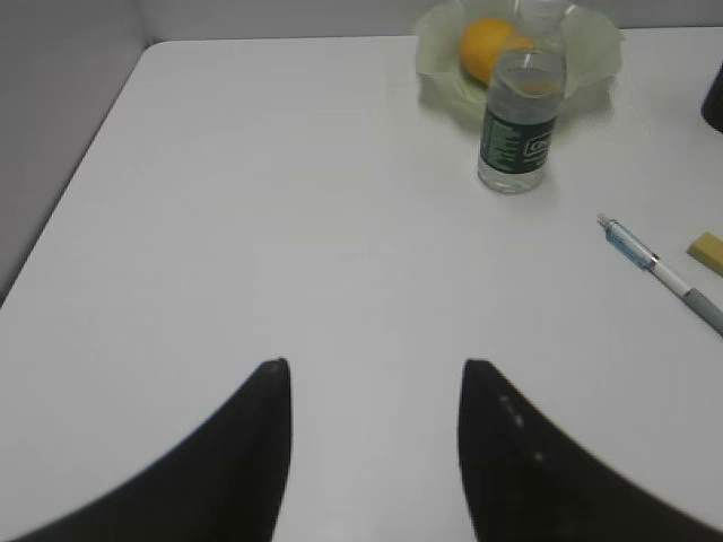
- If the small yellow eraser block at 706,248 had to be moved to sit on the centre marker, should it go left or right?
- left
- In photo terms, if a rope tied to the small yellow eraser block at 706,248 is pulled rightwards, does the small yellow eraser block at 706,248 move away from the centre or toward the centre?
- away from the centre
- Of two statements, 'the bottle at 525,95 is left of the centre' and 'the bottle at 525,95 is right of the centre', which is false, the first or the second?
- the first
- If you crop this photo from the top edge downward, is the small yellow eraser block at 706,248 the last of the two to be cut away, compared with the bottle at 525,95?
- yes
